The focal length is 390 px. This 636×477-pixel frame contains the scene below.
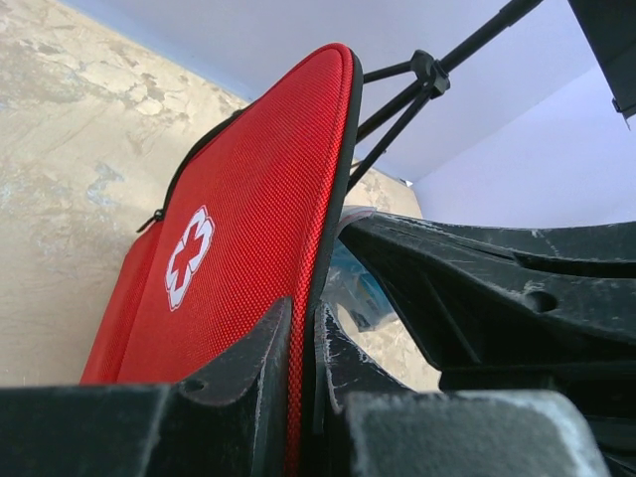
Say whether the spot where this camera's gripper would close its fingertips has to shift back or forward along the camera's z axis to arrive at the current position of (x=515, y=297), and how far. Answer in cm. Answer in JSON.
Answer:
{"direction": "back", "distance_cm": 2.3}

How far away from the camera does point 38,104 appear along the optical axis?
403 millimetres

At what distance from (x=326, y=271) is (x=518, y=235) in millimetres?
72

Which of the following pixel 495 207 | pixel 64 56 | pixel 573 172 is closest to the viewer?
pixel 64 56

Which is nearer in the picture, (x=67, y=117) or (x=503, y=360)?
(x=503, y=360)

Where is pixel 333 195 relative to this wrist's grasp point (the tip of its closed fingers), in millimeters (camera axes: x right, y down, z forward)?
(12, -43, 6)

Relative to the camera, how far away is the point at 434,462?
0.030 m

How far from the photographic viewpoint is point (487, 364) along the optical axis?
0.151 m

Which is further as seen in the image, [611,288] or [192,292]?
[192,292]

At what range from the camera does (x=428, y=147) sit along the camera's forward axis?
944 mm

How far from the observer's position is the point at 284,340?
4.49 inches

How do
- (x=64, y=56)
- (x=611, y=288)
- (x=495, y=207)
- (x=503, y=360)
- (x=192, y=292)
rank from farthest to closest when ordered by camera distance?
(x=495, y=207)
(x=64, y=56)
(x=192, y=292)
(x=503, y=360)
(x=611, y=288)

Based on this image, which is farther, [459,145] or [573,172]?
[459,145]

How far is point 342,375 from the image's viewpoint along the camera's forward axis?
7.8 centimetres

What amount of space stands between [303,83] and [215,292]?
0.119 m

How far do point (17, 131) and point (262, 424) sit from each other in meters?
0.442

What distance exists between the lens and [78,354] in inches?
13.05

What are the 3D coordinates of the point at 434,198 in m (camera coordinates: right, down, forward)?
(0.288, -0.113, 1.008)

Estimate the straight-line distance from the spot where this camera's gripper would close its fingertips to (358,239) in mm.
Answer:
36

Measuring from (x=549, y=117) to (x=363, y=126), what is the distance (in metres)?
0.566

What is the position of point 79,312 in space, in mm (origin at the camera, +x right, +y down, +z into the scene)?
(-221, 64, 347)

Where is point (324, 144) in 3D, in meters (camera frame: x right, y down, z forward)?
(0.000, -0.042, 0.168)

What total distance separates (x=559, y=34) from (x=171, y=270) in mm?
841

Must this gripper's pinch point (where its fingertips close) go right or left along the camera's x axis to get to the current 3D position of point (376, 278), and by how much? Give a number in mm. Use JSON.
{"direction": "right", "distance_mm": 31}

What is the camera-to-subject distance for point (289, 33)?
61.9 cm

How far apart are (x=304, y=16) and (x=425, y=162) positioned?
51.1 cm

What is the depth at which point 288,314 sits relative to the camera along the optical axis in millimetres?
128
